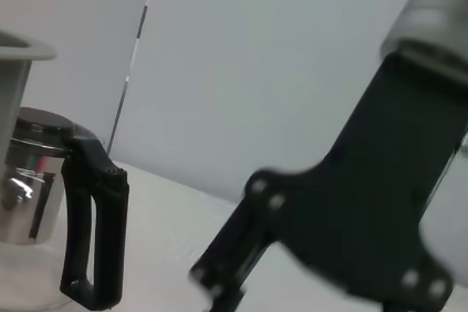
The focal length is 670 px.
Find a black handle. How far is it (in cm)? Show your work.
Location: (92, 177)
Endpoints: (94, 310), (96, 139)
Size in the image = sqrt((96 - 94)^2 + (310 - 139)^2) = 171 px
True size ≈ 11.0 cm
Depth = focal length * true size / size in the image = 670 * 11.0 / 171 = 43.1 cm
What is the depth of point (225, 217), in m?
0.78
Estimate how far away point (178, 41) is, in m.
0.86
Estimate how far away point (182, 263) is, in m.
0.61
